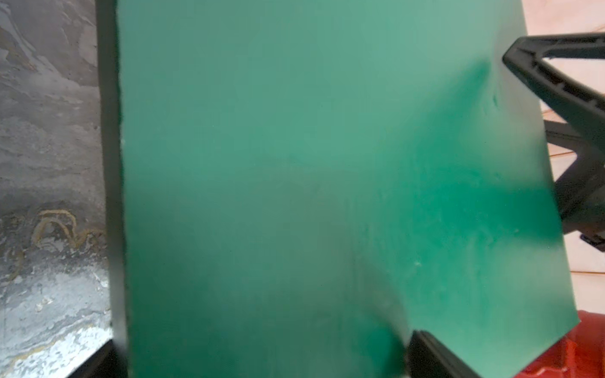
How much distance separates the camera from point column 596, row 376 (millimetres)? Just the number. 232
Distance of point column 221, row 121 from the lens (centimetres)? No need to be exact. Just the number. 6
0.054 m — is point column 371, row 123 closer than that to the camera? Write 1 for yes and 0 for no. 0
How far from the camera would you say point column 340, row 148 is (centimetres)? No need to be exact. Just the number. 9
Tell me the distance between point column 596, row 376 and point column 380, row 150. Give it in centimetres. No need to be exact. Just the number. 26
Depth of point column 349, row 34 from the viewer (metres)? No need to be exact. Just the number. 0.09
